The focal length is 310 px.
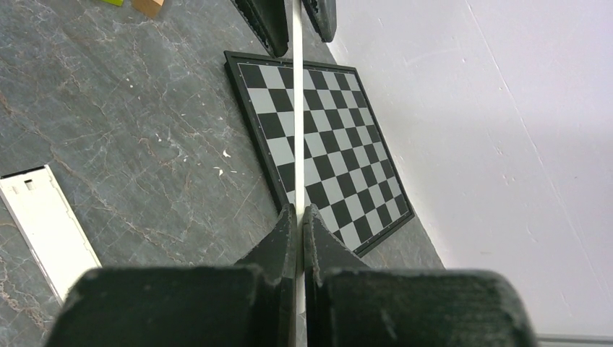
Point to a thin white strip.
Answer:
(297, 108)

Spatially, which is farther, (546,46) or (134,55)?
(546,46)

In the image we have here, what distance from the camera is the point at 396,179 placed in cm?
59.3

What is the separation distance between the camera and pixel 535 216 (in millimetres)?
563

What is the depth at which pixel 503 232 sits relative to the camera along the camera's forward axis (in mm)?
604

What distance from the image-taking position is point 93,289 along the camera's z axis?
0.033 metres

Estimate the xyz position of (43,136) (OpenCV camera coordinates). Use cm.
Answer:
(-21.0, -3.1, 24.8)

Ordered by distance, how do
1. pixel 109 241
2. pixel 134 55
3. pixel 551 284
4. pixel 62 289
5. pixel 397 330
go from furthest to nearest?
pixel 551 284, pixel 134 55, pixel 109 241, pixel 62 289, pixel 397 330

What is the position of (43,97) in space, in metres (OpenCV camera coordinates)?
(-0.216, -0.064, 0.257)

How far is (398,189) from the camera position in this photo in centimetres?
58.7

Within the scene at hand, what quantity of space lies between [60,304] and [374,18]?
0.606m

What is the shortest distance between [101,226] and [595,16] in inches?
25.43

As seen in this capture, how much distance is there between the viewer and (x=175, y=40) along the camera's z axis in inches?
14.44

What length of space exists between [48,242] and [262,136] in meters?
0.234

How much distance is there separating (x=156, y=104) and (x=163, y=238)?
0.139 meters

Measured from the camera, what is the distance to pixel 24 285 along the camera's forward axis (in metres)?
0.215

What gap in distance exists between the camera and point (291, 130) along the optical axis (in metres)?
0.428
